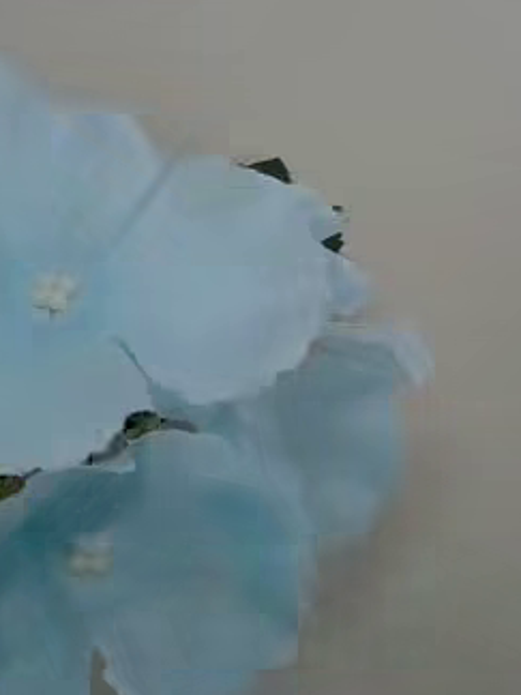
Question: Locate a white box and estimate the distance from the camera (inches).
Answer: I can't tell, because I don't see any white box.

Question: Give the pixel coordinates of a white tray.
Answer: I can't tell, because I don't see any white tray.

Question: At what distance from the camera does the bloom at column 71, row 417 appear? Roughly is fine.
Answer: The picture puts the bloom at column 71, row 417 at a depth of 4 in.

